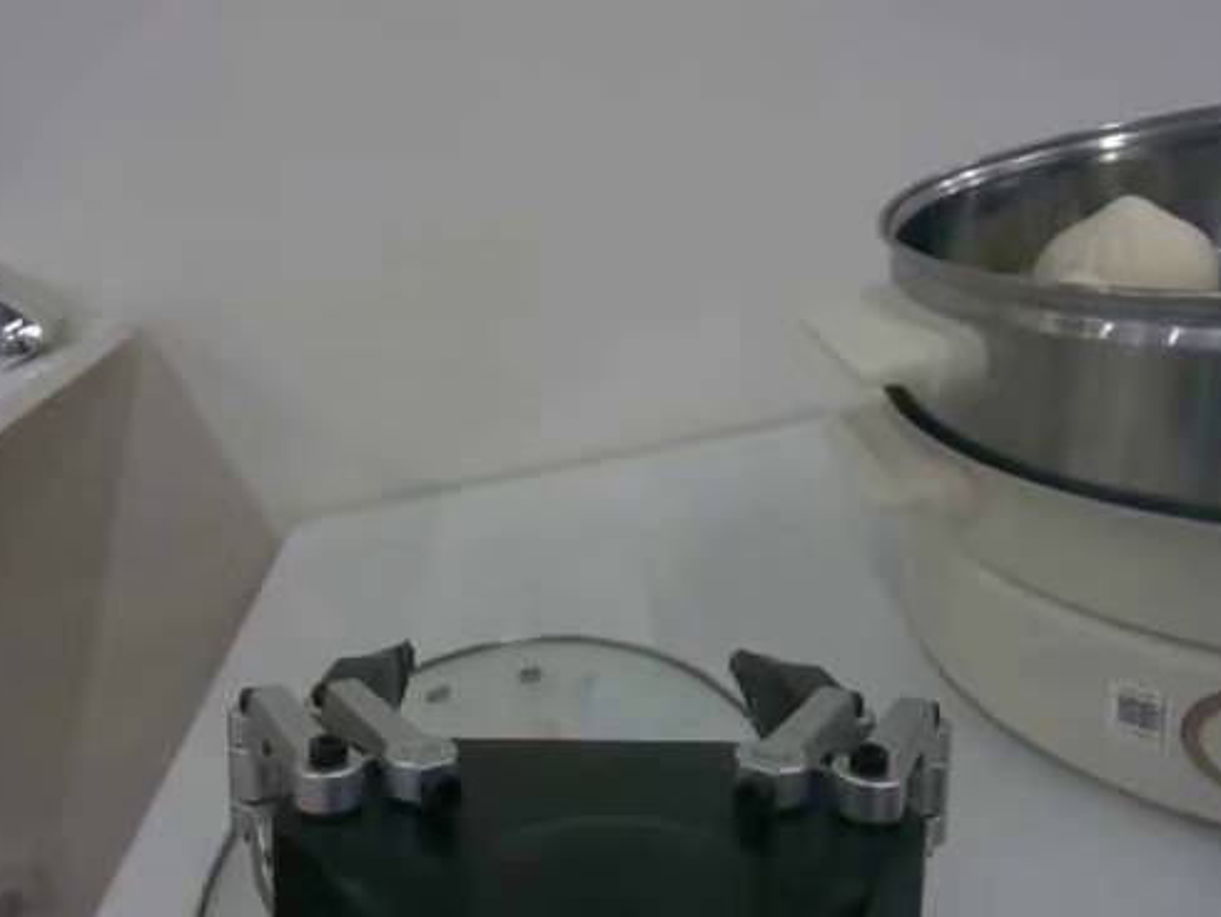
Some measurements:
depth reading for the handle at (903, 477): 343 mm
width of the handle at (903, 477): 34 mm
